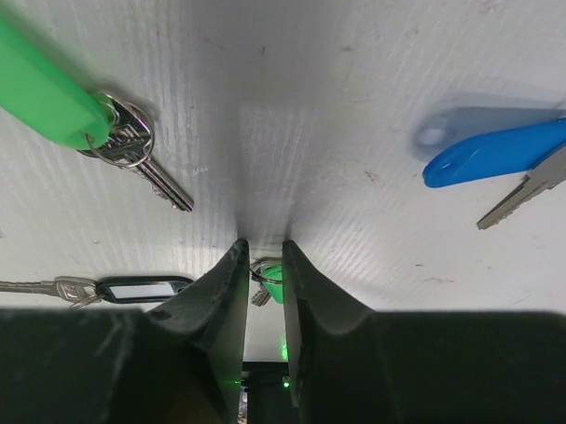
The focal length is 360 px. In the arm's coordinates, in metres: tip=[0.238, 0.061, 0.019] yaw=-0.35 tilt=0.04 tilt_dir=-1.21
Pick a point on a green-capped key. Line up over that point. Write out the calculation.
Green-capped key: at (9, 70)
Where the gripper would land: (265, 242)
Gap right in the picture ≈ -0.055 m
Gap up in the picture ≈ 0.085 m
Picture right, in the arm's axes = (cos(yaw), sin(yaw)) = (cos(-0.35), sin(-0.35)) = (0.939, -0.343)
Picture up, in the arm's axes = (-sin(yaw), cos(yaw)) = (0.343, 0.939)
Move = gap right · picture right + gap up · picture up = -0.055 · (0.939, -0.343) + 0.085 · (0.343, 0.939) = (-0.022, 0.099) m
Target = tip + move = (0.238, 0.061) + (-0.022, 0.099) = (0.216, 0.160) m
Length of the move = √((-0.022)² + 0.099²) = 0.101 m
Lined up to begin with (within 0.02 m)? 0.101 ≥ 0.02, so no
